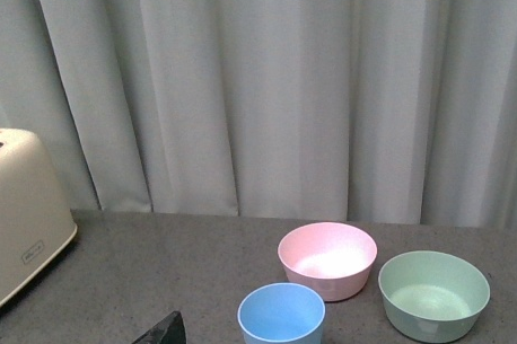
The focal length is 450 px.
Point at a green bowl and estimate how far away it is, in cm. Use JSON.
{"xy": [437, 293], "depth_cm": 53.9}
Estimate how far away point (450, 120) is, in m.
0.64
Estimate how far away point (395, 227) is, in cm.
68.9
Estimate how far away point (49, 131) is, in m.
0.65
